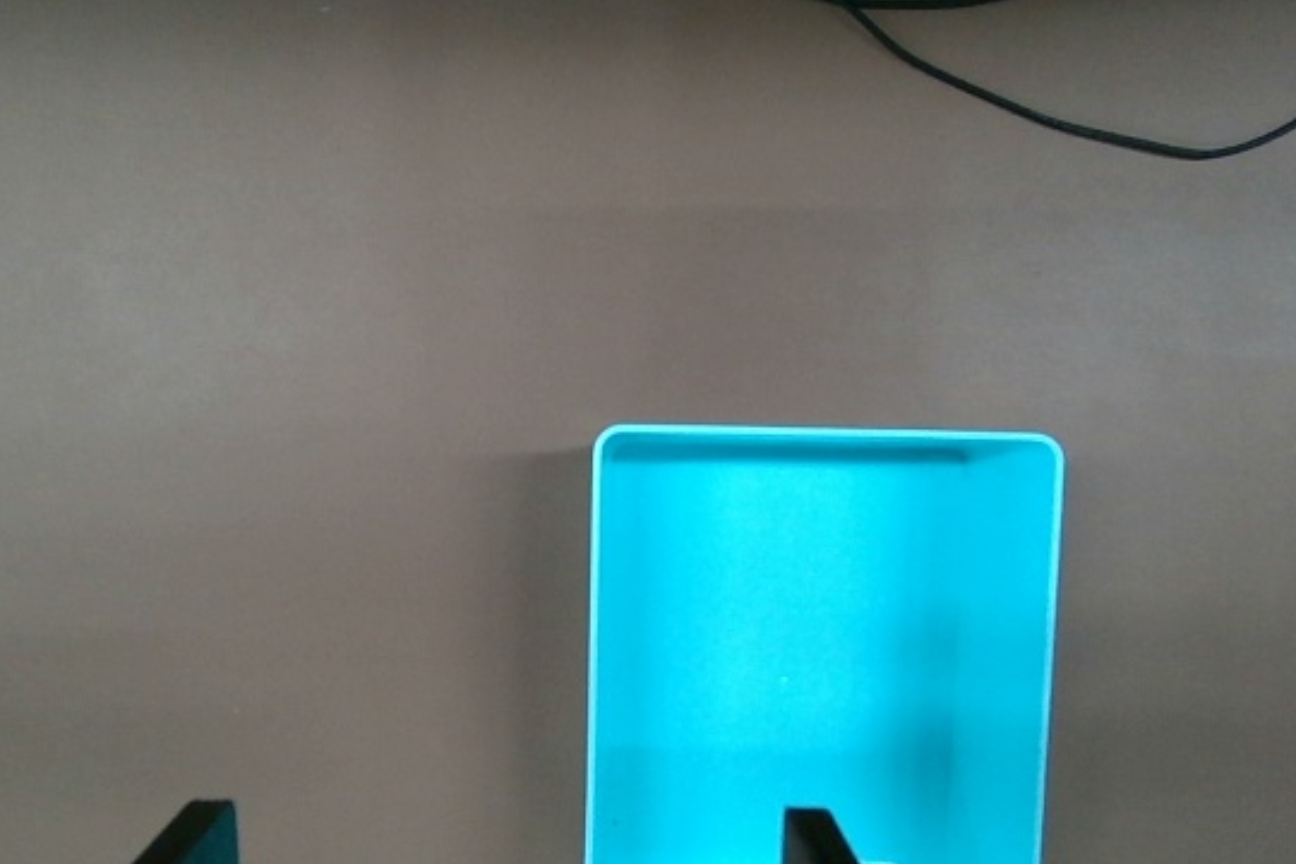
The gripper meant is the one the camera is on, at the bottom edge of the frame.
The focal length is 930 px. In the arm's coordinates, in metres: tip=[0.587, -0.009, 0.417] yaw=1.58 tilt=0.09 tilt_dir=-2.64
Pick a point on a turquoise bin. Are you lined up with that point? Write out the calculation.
Turquoise bin: pixel (822, 603)
Going straight down, the gripper lands at: (583, 553)
Offset right in the picture ≈ 0.149 m
Offset up in the picture ≈ -0.032 m
Picture right, in the arm's axes = (cos(yaw), sin(yaw)) = (cos(1.58), sin(1.58)) = (-0.009, 1.000)
Picture up, in the arm's axes = (-sin(yaw), cos(yaw)) = (-1.000, -0.009)
Move = offset right × picture right + offset up × picture up = 0.149 × (-0.009, 1.000) + (-0.032) × (-1.000, -0.009) = (0.031, 0.149) m
New position = tip + move = (0.587, -0.009) + (0.031, 0.149) = (0.618, 0.140) m
Distance to move = √(0.031² + 0.149²) = 0.152 m
Lined up (within 0.02 m)? 0.152 ≥ 0.02, so no
